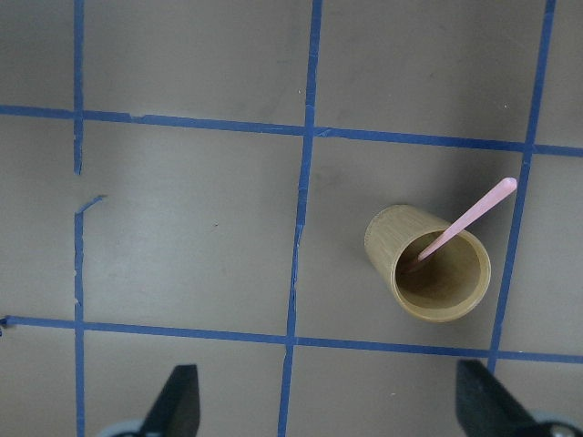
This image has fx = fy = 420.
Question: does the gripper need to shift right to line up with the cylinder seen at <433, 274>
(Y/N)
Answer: Y.

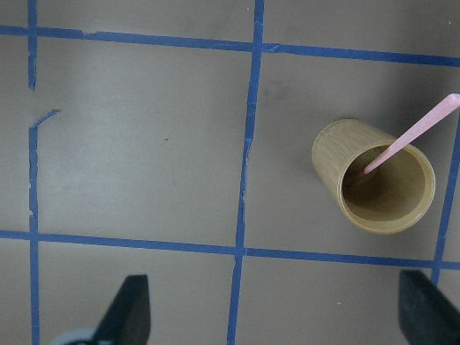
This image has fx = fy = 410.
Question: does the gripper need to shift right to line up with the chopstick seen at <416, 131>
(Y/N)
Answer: Y.

